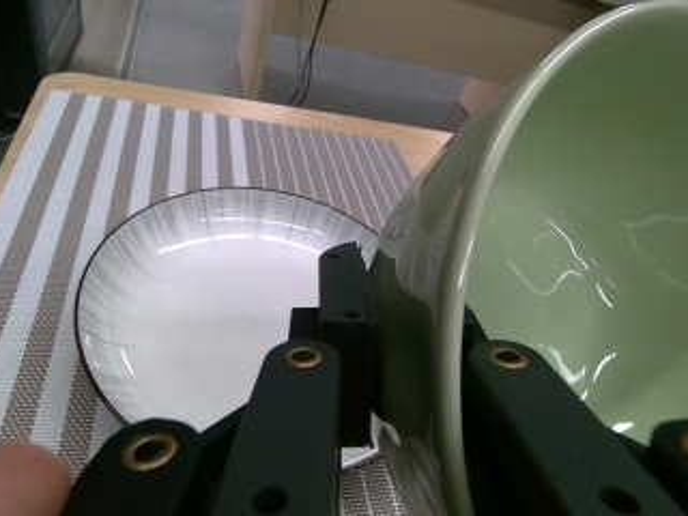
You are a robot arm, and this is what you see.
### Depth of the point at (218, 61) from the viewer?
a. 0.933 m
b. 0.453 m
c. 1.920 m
c

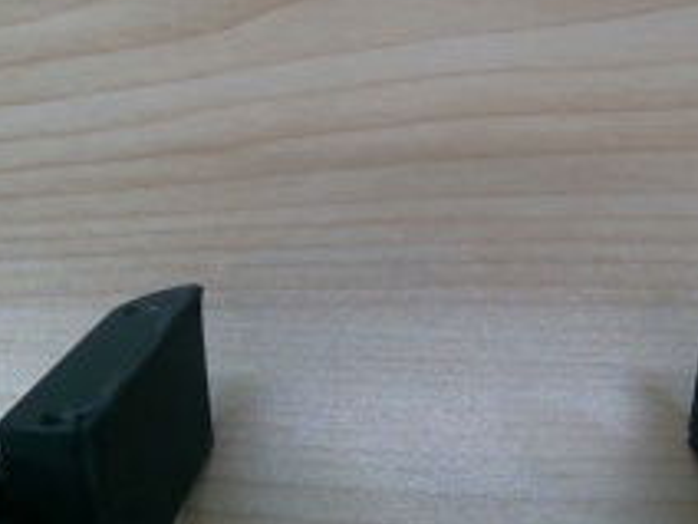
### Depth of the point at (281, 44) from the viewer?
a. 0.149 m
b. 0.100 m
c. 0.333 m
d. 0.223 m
a

